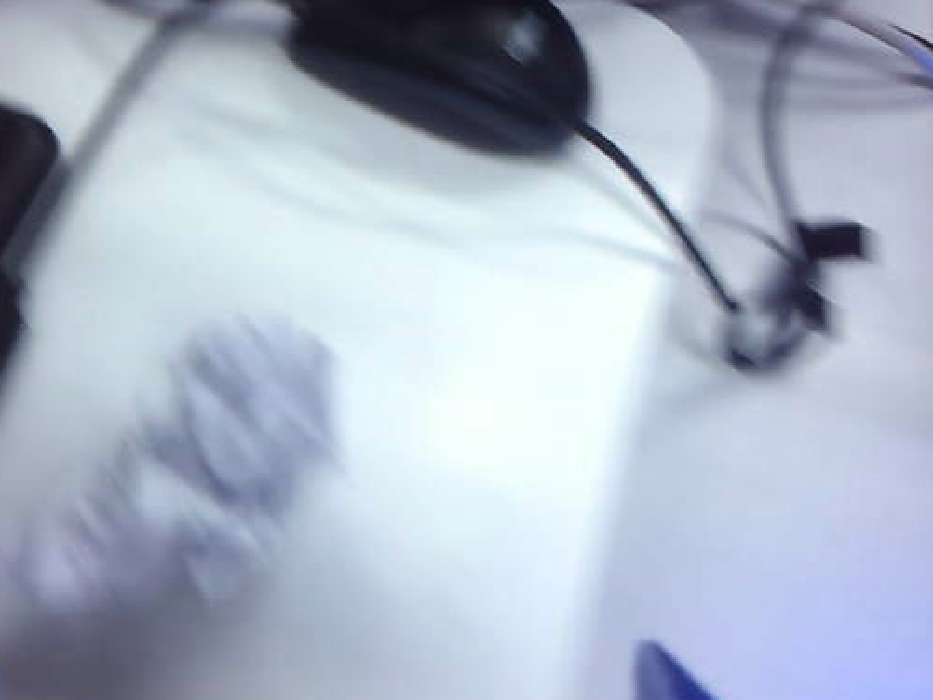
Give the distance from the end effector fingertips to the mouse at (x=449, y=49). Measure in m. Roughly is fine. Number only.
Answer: 0.21
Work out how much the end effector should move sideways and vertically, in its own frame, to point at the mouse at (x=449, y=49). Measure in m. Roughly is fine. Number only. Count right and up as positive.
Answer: [0.03, 0.02]
